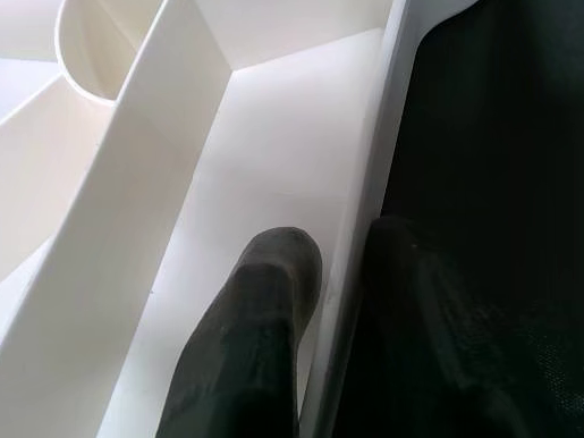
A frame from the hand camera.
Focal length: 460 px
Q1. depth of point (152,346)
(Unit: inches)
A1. 4.7 inches

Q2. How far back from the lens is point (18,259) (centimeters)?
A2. 12.5 centimeters

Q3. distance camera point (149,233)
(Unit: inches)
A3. 5.0 inches

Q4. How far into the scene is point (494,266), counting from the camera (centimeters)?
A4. 9.8 centimeters

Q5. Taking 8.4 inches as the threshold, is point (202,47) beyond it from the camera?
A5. no

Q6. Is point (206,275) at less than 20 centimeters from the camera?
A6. yes

